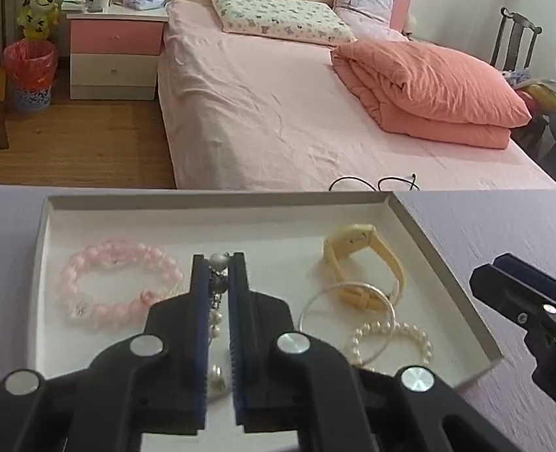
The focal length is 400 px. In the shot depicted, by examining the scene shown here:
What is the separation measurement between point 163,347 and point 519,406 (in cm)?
34.7

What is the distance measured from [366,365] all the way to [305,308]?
65 millimetres

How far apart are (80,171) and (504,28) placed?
2736mm

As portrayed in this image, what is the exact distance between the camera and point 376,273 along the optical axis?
35.7 cm

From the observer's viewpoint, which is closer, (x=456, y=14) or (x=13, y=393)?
(x=13, y=393)

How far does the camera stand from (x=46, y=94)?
1542 millimetres

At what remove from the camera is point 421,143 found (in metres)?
1.306

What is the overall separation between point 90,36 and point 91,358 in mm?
1730

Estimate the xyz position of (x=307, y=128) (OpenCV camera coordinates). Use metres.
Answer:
(0.088, -0.282, 1.150)

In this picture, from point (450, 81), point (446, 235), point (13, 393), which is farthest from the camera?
point (450, 81)

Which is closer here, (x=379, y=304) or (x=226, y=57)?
(x=379, y=304)

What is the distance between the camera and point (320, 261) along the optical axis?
13.76 inches

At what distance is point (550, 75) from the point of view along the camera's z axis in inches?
88.94

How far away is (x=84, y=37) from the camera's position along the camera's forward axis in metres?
1.497

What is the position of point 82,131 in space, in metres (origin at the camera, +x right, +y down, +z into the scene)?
(-0.835, -0.393, 1.544)

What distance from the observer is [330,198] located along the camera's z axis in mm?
379

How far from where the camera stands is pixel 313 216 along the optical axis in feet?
1.235

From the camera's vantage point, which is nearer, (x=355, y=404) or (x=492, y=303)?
(x=355, y=404)

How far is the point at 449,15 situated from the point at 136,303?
2963mm

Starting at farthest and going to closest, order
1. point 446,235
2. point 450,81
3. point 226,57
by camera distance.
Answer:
1. point 226,57
2. point 450,81
3. point 446,235

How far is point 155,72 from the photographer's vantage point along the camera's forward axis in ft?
5.729

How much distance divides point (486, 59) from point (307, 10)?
188.1 centimetres

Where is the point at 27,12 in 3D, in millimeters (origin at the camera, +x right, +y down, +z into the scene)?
(-1157, -983, 1413)
